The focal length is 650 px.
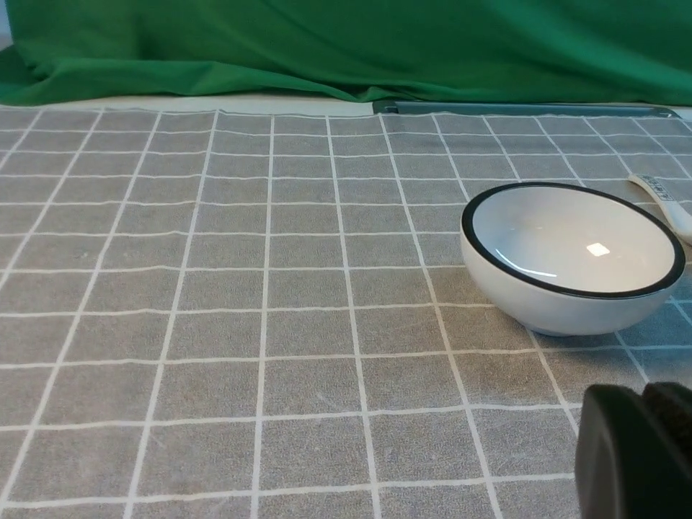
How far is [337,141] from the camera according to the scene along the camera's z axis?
1.792 feet

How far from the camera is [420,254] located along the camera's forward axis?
0.41 meters

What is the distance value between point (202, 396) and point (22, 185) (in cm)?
24.7

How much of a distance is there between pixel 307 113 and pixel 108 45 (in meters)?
0.19

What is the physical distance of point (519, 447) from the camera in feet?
0.94

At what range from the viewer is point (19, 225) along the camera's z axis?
421 millimetres

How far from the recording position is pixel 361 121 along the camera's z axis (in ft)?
1.91

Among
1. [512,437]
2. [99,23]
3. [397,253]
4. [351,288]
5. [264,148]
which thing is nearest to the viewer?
[512,437]

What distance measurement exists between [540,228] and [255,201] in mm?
196

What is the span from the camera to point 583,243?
370 mm

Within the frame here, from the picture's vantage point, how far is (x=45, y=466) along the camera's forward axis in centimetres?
27.3

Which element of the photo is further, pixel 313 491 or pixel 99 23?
pixel 99 23

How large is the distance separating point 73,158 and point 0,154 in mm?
53

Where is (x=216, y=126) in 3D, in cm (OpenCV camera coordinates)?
(-10.8, -11.2, 55.7)

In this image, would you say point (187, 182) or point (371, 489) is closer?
point (371, 489)

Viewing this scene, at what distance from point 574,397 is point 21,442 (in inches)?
9.84

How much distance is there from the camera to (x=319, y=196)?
1.538 ft

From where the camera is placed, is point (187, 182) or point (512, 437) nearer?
point (512, 437)

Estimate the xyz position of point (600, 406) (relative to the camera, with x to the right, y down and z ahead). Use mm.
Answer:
(42, 24, 105)

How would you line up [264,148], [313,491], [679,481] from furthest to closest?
1. [264,148]
2. [313,491]
3. [679,481]

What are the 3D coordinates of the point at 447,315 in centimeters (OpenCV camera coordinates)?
(5.7, 3.1, 36.2)

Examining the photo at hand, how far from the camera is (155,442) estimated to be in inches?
11.20

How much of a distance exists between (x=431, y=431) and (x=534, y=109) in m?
0.42
